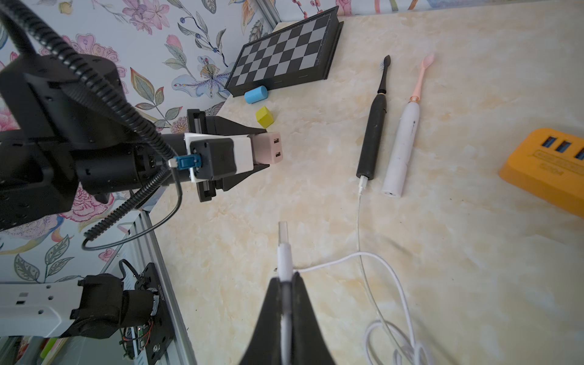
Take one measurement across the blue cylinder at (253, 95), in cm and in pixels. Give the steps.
True size ~ 6.5 cm
Edges: (244, 99), (267, 90)
Size in the image = sqrt((267 - 244)**2 + (99 - 90)**2) = 25 px
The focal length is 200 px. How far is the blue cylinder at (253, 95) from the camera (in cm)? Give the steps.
Depth = focal length * true size / size in the image = 200 * 6.5 / 25 = 52.0 cm
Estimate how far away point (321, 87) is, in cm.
43.7
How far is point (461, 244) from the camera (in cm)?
22.5
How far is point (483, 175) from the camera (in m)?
0.24
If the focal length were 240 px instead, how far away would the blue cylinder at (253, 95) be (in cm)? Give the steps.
Depth = focal length * true size / size in the image = 240 * 6.5 / 25 = 62.4 cm
